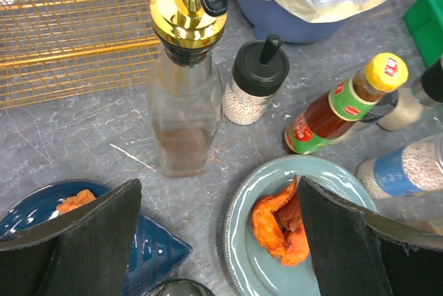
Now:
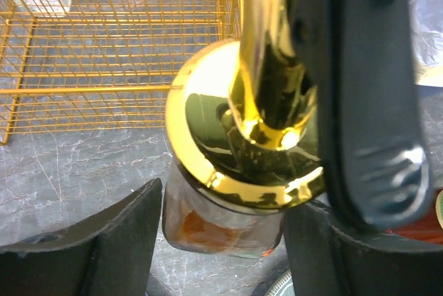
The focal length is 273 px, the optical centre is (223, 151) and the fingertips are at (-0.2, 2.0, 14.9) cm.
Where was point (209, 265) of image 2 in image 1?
[186, 189]
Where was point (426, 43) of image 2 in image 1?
out of view
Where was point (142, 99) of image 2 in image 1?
[96, 62]
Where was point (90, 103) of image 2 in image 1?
[52, 73]
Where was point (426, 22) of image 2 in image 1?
out of view
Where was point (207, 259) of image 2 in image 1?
[184, 185]
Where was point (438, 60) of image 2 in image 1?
[323, 1]
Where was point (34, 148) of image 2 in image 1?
[14, 125]
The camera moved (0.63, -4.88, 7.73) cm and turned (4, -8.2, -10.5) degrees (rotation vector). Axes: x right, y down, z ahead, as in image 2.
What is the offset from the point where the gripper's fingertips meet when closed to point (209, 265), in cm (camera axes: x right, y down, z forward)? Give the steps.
In image 1: (186, 189)
Lens distortion: small
With the camera's turn undone = (186, 189) rotated by (-4, 8.2, 10.5) degrees = (217, 204)
Disparity in y = 204 − 265 = -61 px
Pixels from centre = 204 − 151 = 53 px
Depth = (focal length × move down − pixels from centre × move ahead) / disparity = (273 × (-4.88) − 53 × 7.73) / (-61) = (-1332.24 − 409.69) / (-61) = -1741.93 / (-61) = 28.6 cm
Right of the camera = (x − centre x) × depth / focal length = (209 − 223) × 28.6 / 273 = -1.5 cm
Down from the camera = (y − centre y) × depth / focal length = (265 − 151) × 28.6 / 273 = 11.9 cm
From the fingertips = (right, down, depth) − fingertips = (-1.5, 11.9, 28.6) − (-0.2, 2.0, 14.9) = (-1.3, 9.9, 13.7) cm
Is that point where the fingertips would close? no
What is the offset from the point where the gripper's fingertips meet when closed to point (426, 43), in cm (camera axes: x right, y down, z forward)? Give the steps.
In image 1: out of view, so can't triangulate
Depth ≈ 21.9 cm
Right of the camera ≈ 16.5 cm
Down from the camera ≈ -8.8 cm
From the fingertips = (right, down, depth) − fingertips = (16.5, -8.8, 21.9) − (-0.2, 2.0, 14.9) = (16.7, -10.8, 7.0) cm
Is that point where the fingertips would close? no
